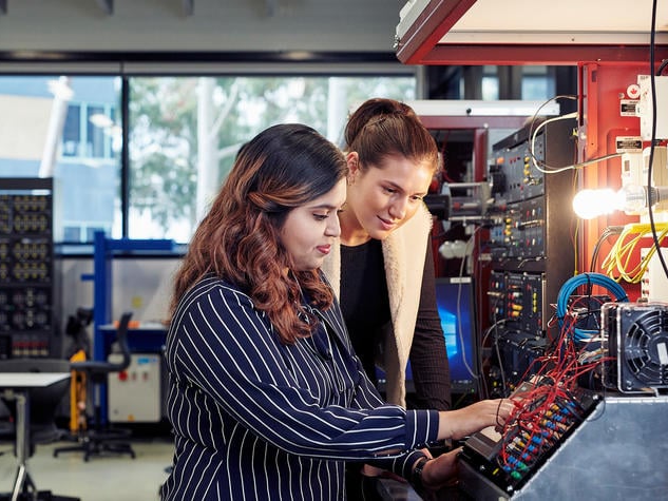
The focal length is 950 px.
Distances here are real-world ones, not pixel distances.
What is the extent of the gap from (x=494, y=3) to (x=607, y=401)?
950 mm

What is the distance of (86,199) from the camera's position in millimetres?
8864

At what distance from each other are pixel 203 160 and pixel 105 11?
1.64m

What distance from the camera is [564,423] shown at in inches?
54.0

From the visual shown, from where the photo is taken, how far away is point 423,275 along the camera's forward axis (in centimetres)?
234

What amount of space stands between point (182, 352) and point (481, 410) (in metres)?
0.48

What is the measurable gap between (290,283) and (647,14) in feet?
3.38

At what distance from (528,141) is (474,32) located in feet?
2.52

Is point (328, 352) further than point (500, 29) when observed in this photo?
No

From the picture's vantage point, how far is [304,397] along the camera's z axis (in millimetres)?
1435

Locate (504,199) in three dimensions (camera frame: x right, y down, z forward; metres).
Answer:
(0.58, -0.17, 3.24)

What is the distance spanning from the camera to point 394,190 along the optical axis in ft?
6.76

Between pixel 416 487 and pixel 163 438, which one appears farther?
pixel 163 438

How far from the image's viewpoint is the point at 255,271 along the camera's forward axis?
4.84 ft

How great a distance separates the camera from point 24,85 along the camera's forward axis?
349 inches

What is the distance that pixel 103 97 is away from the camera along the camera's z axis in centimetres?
886

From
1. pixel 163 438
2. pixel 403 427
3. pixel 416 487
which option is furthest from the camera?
pixel 163 438

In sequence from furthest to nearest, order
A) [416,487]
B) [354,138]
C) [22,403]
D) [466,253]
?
[22,403], [466,253], [354,138], [416,487]

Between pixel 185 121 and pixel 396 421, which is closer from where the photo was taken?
pixel 396 421

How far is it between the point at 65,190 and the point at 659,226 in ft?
24.6

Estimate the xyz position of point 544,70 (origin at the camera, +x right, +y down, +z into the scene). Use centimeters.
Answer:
(174, -150, 794)

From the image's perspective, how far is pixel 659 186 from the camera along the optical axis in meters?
2.08

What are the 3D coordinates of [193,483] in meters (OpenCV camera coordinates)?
(-0.22, 0.37, 1.48)
